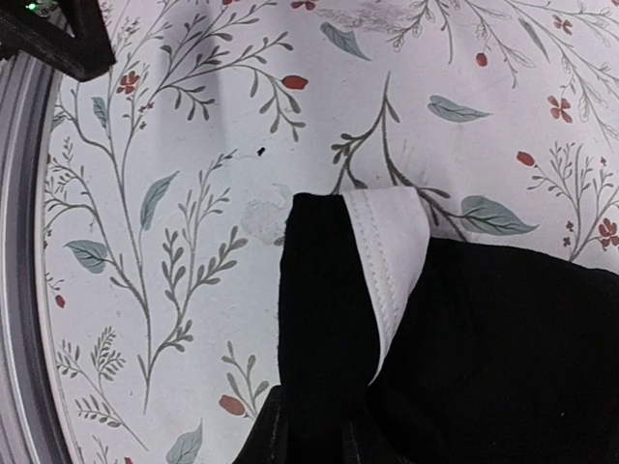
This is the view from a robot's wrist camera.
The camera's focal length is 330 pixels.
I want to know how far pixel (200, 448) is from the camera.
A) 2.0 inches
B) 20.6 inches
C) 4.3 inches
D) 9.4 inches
C)
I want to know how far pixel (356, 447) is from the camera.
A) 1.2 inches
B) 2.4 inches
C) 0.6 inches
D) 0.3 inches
B)
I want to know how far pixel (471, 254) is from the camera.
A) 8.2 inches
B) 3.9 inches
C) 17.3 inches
B)
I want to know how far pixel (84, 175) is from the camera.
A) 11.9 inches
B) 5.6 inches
B)
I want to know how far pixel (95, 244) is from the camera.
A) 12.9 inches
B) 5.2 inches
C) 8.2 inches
B)
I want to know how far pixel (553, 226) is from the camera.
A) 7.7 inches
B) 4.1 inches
B)
